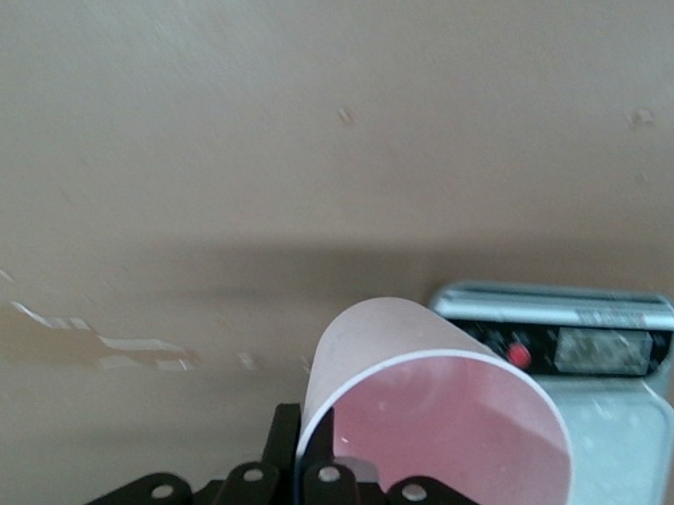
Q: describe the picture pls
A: A black gripper is at a pink cup tipped with its opening toward the camera, next to a device with a display, over a beige surface with chipped marks.
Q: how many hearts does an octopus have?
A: An octopus has three hearts.
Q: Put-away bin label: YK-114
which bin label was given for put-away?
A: The put-away bin label is YK-114.
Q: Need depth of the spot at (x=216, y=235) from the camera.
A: 26.1 centimeters
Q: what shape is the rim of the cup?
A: The rim is round.
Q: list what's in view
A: A pink cup, a black gripper, a device with a small display and a red button, and a scuffed beige surface.
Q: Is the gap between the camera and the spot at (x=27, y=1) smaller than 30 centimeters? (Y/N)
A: Y
